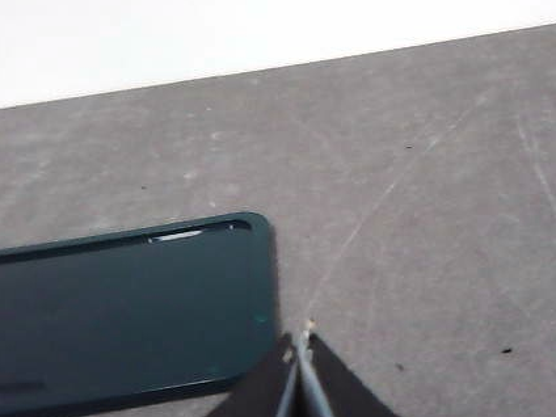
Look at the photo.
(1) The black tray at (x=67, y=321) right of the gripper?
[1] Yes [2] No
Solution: 2
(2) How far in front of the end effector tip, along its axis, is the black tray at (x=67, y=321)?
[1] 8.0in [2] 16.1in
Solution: 1
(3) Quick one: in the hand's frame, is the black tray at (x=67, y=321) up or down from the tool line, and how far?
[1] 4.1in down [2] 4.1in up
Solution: 1
